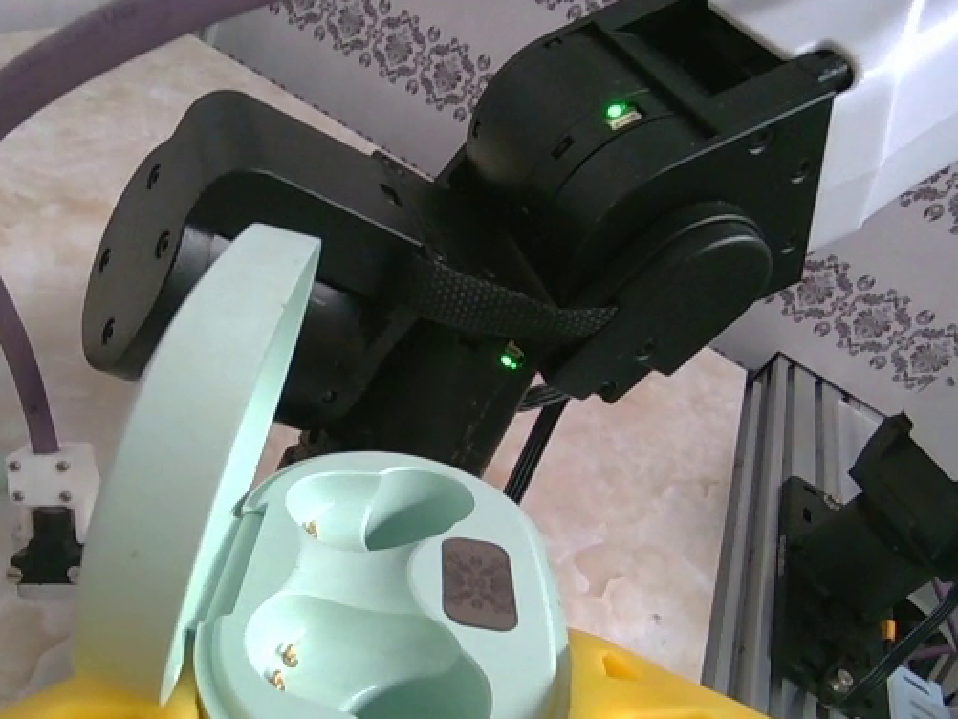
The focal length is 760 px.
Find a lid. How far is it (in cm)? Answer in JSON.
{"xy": [182, 471], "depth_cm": 6.9}
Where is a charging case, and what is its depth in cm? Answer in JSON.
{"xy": [360, 605], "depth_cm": 8.1}
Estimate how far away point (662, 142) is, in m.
0.160
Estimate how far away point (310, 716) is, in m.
0.069
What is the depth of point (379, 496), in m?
0.107
